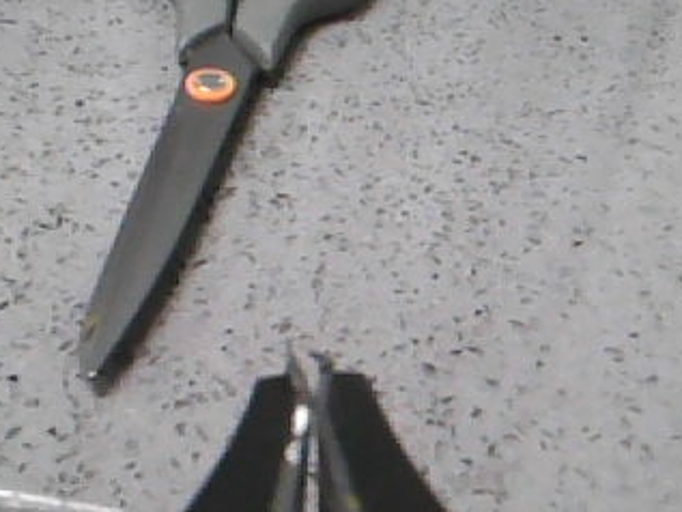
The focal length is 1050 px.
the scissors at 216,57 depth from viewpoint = 8.6 inches.
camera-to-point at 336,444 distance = 3.9 inches.
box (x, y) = Not in frame.
